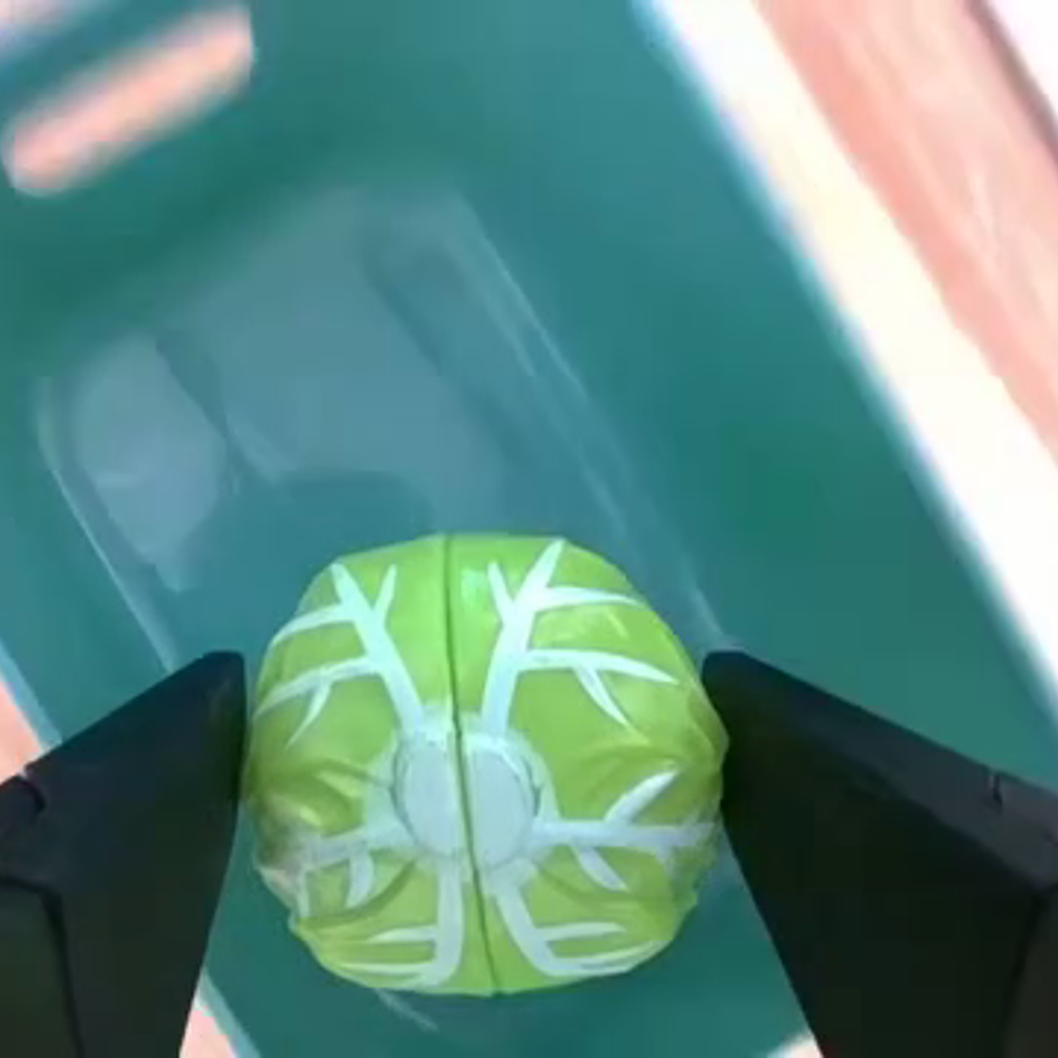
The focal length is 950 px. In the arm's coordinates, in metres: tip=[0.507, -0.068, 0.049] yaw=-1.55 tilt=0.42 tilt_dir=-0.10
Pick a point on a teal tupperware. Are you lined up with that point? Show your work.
Teal tupperware: at (421, 324)
Spot straight below the gripper: (485, 703)
Offset right in the picture ≈ -0.005 m
Offset up in the picture ≈ 0.056 m
Picture right, in the arm's axes = (cos(yaw), sin(yaw)) = (cos(-1.55), sin(-1.55)) = (0.021, -1.000)
Picture up, in the arm's axes = (-sin(yaw), cos(yaw)) = (1.000, 0.021)
Move = offset right × picture right + offset up × picture up = -0.005 × (0.021, -1.000) + 0.056 × (1.000, 0.021) = (0.056, 0.006) m
Target = tip + move = (0.507, -0.068) + (0.056, 0.006) = (0.563, -0.062) m
Distance to move = √(0.056² + 0.006²) = 0.056 m
Lined up (within 0.02 m)? 0.056 ≥ 0.02, so no
